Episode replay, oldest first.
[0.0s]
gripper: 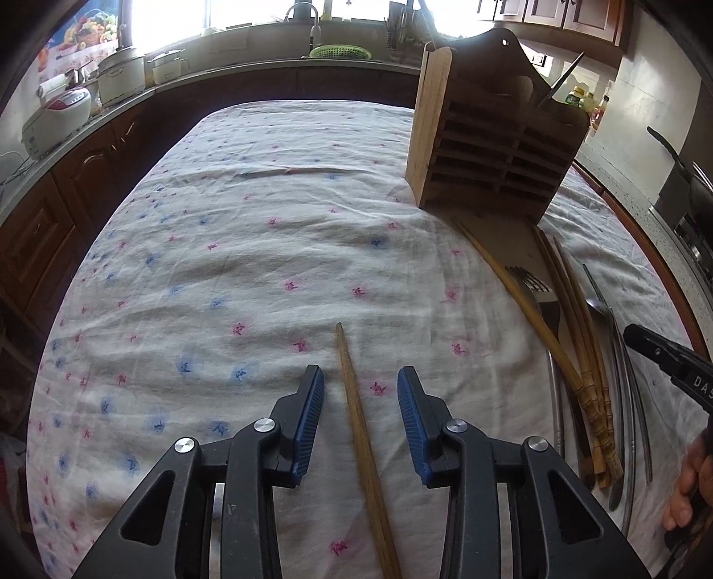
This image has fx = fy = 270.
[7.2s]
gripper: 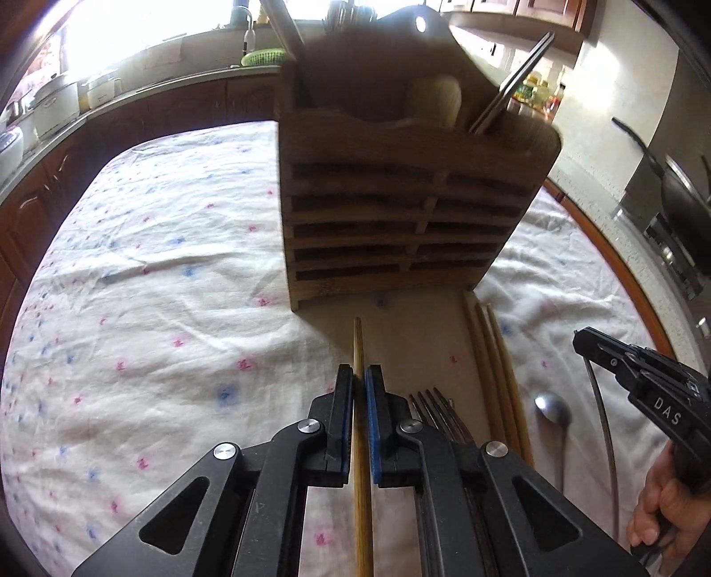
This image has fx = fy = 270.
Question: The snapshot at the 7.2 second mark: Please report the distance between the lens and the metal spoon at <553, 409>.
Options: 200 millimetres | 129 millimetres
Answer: 129 millimetres

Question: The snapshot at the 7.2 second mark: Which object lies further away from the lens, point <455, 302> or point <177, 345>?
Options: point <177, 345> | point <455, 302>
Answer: point <455, 302>

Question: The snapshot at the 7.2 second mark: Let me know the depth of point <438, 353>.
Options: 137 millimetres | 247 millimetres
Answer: 137 millimetres

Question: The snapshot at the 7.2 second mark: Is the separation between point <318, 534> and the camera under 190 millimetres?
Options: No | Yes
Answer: Yes

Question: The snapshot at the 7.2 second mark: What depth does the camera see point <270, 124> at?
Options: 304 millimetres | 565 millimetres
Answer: 304 millimetres

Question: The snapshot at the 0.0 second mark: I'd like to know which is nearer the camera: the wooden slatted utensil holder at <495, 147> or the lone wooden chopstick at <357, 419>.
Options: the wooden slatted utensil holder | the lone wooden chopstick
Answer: the lone wooden chopstick

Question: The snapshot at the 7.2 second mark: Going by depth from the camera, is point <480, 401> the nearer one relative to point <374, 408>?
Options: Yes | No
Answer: No

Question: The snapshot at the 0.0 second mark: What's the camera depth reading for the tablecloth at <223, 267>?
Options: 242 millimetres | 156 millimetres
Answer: 156 millimetres

